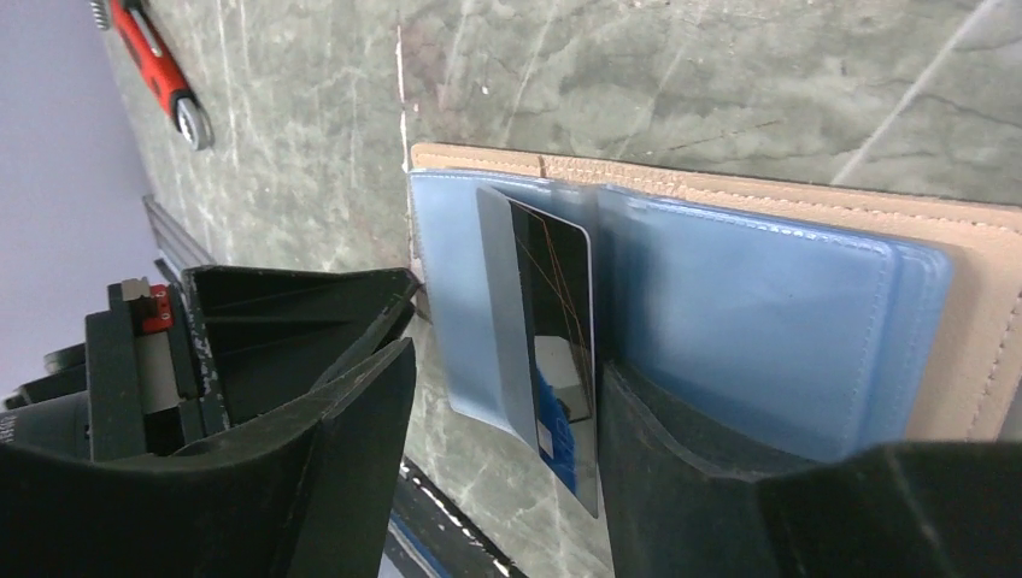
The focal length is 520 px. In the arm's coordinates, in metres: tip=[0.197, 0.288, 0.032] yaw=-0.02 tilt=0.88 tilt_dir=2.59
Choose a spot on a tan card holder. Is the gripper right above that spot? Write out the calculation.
Tan card holder: pixel (974, 367)
Going straight down, the gripper lands at: (512, 345)
Gap right in the image ≈ 0.095 m
Gap up in the image ≈ 0.030 m, after correcting for the viewing angle (in raw pixels, the point is below the landing spot)
Image right, in the arm's axes = (cos(yaw), sin(yaw)) = (cos(-0.02), sin(-0.02)) = (1.000, -0.020)
Image up, in the arm's axes = (-sin(yaw), cos(yaw)) = (0.020, 1.000)
Move = gap right × image right + gap up × image up = 0.095 × (1.000, -0.020) + 0.030 × (0.020, 1.000) = (0.096, 0.028) m
Target = tip + move = (0.197, 0.288) + (0.096, 0.028) = (0.293, 0.316) m
Distance to move = √(0.096² + 0.028²) = 0.100 m
Lined up (within 0.02 m)? 0.100 ≥ 0.02, so no
